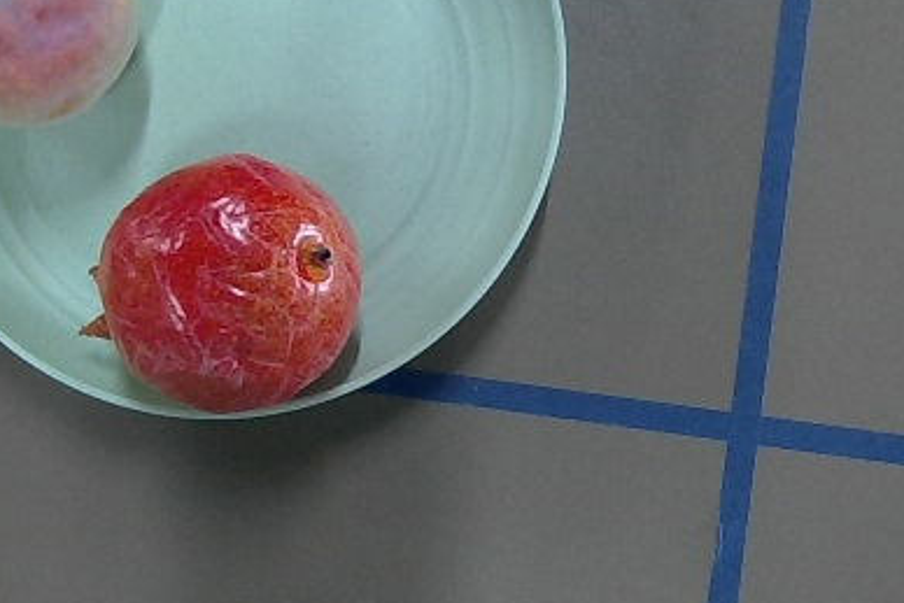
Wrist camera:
Determine the physical width of the red fruit at (227,275). (in inches) Answer in JSON.
Answer:
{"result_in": 3.1}
In this image, which is closer: the red fruit at (227,275) or the mint green plate at (352,12)? Answer in JSON.
Answer:
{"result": "red fruit"}
